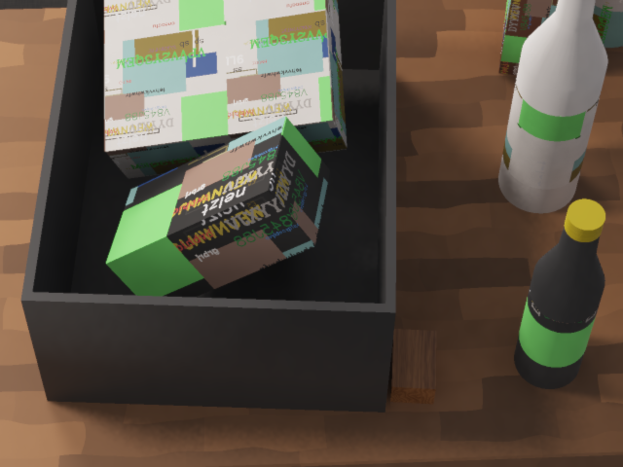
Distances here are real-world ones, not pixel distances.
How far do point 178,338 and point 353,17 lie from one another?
1.370ft

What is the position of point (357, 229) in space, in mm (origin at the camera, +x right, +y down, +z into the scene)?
(44, -4, 1522)

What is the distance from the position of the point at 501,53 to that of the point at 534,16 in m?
0.071

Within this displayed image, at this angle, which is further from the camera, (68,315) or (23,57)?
(23,57)

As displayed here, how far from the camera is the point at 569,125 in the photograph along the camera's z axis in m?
1.426

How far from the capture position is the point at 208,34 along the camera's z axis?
141.4cm

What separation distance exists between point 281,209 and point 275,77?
154 millimetres

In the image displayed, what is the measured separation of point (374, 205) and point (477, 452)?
275 millimetres

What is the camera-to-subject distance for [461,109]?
63.35 inches

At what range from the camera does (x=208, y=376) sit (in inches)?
53.94

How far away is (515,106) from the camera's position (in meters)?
1.449

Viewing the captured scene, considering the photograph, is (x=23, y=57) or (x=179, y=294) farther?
(x=23, y=57)

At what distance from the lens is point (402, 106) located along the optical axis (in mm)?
1610

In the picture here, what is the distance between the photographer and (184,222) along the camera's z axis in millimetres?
1319

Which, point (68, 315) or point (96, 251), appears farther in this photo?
point (96, 251)

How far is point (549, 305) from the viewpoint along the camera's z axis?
1.323 meters

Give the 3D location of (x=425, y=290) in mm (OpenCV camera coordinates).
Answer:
(107, 53, 1487)

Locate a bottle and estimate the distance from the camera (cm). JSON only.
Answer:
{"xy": [563, 302], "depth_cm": 131.3}
